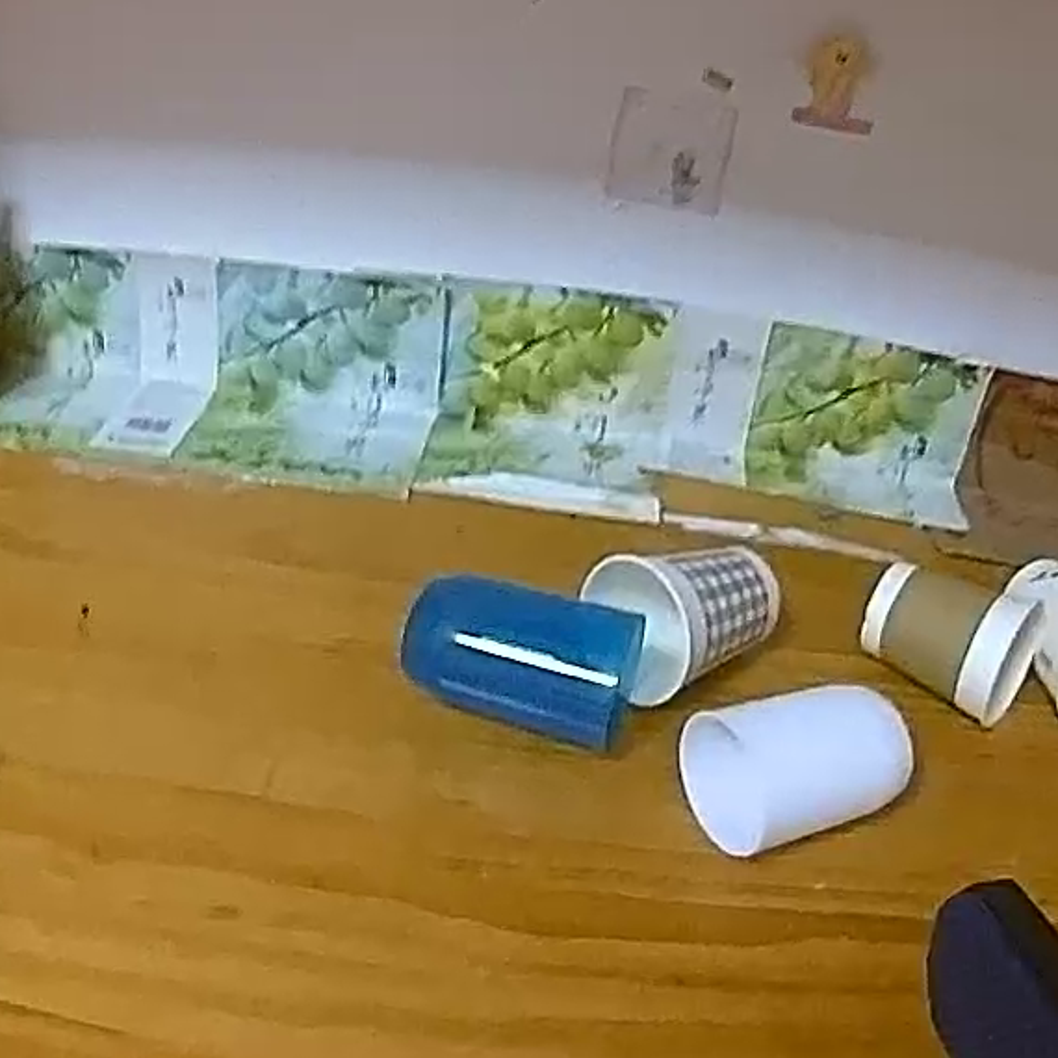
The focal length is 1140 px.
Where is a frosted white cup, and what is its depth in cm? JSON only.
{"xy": [808, 761], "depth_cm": 45.2}
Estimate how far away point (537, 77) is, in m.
0.64
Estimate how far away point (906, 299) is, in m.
0.67
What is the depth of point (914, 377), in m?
0.70
